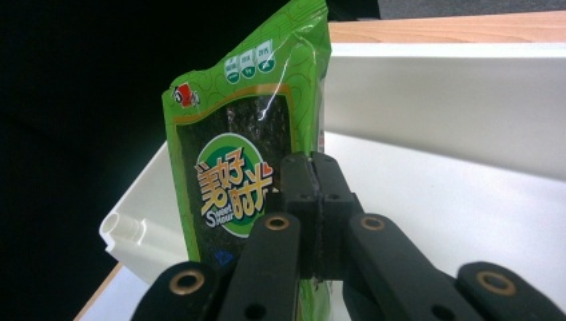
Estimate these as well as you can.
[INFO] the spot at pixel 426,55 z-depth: 16 centimetres
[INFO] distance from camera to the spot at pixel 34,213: 80 centimetres
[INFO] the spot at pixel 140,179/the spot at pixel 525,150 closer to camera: the spot at pixel 525,150
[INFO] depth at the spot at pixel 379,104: 21 centimetres
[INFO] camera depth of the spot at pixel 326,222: 8 centimetres
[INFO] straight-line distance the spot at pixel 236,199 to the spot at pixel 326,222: 7 centimetres
